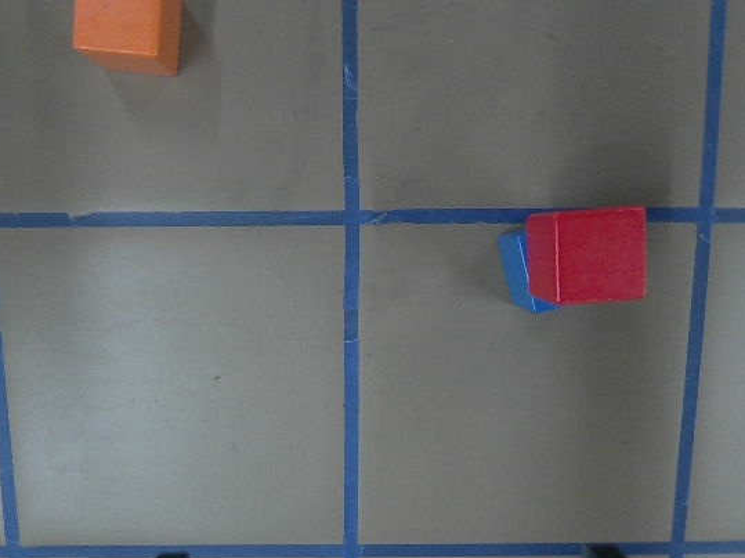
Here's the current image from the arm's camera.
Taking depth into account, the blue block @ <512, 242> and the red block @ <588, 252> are 6.3cm apart.
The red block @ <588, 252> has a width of 6.2cm.
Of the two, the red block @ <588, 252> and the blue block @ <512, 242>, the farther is the blue block.
